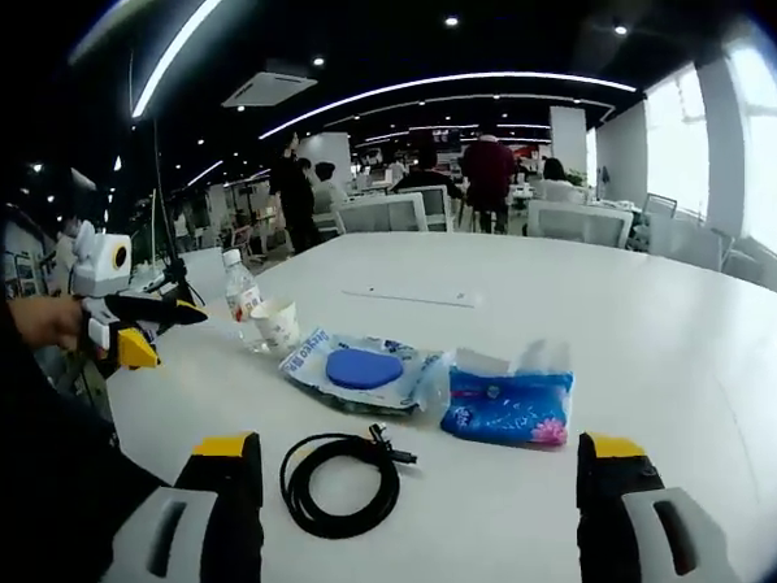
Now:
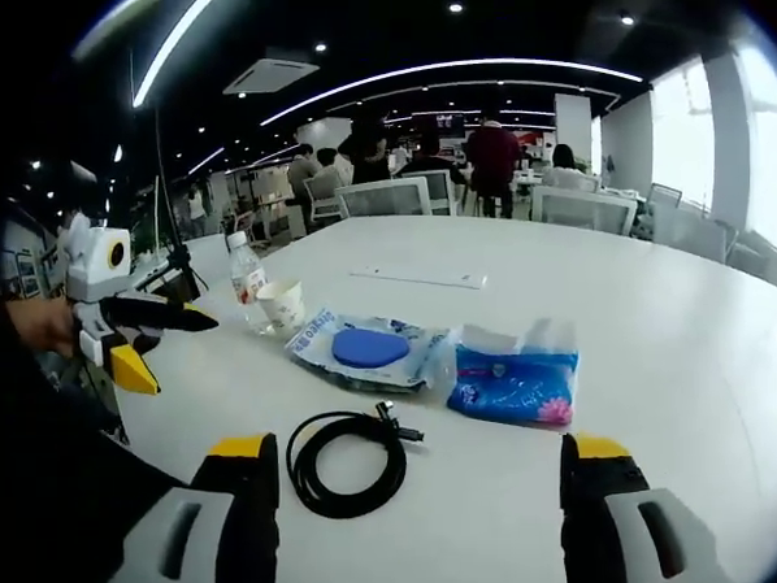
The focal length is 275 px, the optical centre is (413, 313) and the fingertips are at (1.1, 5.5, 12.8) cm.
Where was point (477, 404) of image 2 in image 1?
[471, 426]
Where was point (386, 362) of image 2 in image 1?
[379, 384]
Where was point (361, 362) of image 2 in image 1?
[355, 384]
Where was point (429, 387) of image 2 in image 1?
[422, 410]
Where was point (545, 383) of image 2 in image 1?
[539, 404]
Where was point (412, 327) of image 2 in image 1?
[406, 348]
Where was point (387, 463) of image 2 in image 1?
[381, 485]
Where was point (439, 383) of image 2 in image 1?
[432, 406]
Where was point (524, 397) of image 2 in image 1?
[518, 419]
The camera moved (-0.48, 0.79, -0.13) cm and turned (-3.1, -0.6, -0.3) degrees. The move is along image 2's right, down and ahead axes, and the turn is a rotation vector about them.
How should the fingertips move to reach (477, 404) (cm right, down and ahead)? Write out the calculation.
In image 1: (471, 426)
Lens distortion: small
Without the rotation = (471, 426) rotated by (3.1, 0.6, 0.3) degrees = (472, 410)
Disparity in y = 410 − 404 = 6 px, too small to triangulate
Estimated depth ≈ 26.7 cm
Right of the camera ≈ 6.6 cm
Down from the camera ≈ 9.3 cm
Offset = (right, down, depth) − fingertips = (6.6, 9.3, 26.7) − (1.1, 5.5, 12.8) = (5.5, 3.8, 13.9) cm
Is that point where the fingertips would close? no
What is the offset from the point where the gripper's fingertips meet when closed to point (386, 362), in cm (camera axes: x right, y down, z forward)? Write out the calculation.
In image 1: (379, 384)
Lens distortion: small
Without the rotation = (379, 384) rotated by (3.1, 0.6, 0.3) degrees = (382, 368)
Disparity in y = 368 − 362 = 6 px, too small to triangulate
Estimated depth ≈ 34.0 cm
Right of the camera ≈ -3.4 cm
Down from the camera ≈ 6.2 cm
Offset = (right, down, depth) − fingertips = (-3.4, 6.2, 34.0) − (1.1, 5.5, 12.8) = (-4.5, 0.7, 21.2) cm
Is that point where the fingertips would close? no
